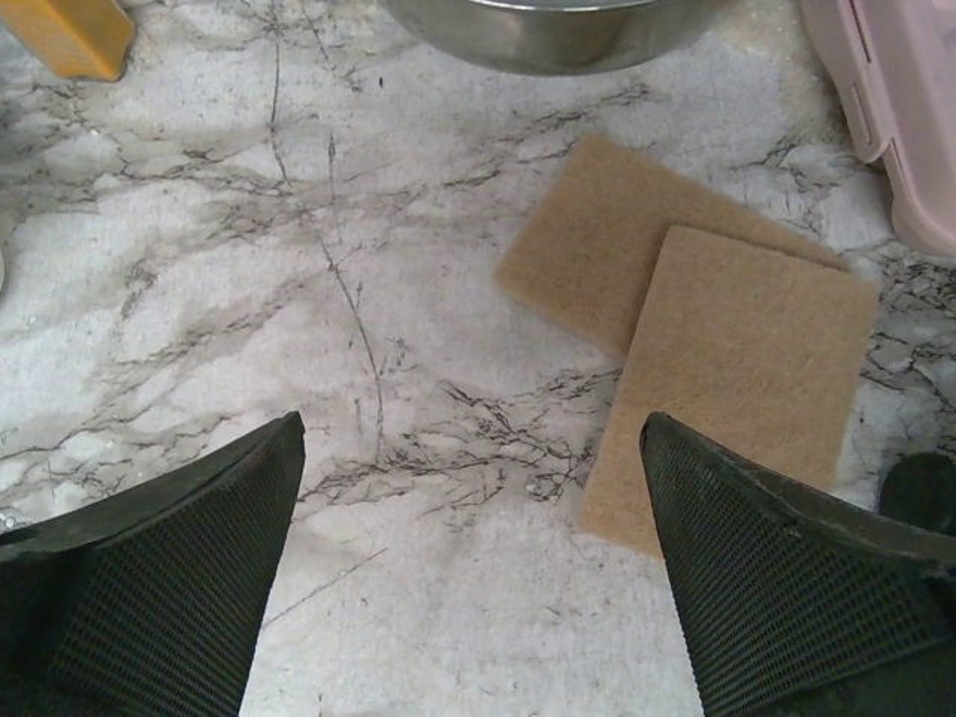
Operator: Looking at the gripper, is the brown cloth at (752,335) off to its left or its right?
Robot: right
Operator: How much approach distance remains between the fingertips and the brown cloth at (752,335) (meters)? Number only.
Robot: 0.096
